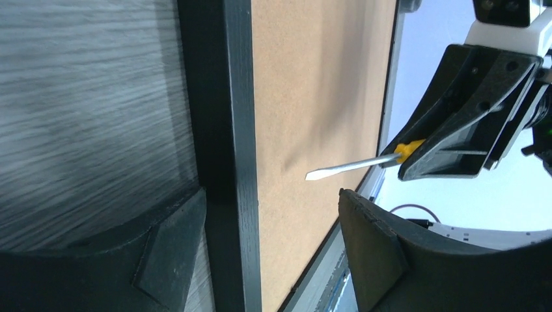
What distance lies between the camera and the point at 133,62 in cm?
10.7

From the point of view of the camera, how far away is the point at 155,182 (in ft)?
0.413

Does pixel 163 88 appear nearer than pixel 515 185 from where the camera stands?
Yes

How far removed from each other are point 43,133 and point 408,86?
2.618 ft

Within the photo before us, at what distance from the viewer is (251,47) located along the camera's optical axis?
129 mm

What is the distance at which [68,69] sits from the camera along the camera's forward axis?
0.290ft

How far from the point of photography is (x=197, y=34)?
0.119 metres

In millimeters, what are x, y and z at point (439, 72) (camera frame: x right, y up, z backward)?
(143, 75, -244)

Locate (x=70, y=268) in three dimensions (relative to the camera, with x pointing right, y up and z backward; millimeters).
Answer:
(-37, -20, -51)

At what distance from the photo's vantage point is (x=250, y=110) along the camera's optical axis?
0.138 metres

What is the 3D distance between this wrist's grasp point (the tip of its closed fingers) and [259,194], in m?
0.039

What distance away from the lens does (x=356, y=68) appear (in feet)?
1.101

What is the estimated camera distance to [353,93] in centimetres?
34.4

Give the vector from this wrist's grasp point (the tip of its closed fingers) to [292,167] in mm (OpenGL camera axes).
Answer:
(16, 10, -76)

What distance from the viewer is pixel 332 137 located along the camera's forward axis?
30.4 centimetres

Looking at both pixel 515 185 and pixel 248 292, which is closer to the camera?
pixel 248 292

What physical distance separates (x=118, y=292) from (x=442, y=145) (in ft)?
0.783

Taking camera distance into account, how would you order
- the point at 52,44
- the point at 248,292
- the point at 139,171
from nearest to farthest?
the point at 52,44
the point at 139,171
the point at 248,292

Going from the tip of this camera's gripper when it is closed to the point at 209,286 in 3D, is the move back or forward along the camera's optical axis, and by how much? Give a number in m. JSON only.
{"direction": "forward", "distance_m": 0.024}

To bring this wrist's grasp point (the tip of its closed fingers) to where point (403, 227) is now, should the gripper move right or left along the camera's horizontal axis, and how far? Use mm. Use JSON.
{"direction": "right", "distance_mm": 43}

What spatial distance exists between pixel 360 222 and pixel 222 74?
0.083 m

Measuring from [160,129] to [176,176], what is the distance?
0.084 ft

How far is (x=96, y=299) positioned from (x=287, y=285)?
225 millimetres

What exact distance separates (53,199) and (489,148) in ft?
0.942

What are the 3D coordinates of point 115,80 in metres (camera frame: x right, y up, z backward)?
(-0.059, 0.028, -0.102)

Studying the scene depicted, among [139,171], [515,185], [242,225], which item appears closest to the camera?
[139,171]

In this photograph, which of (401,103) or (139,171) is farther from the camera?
(401,103)
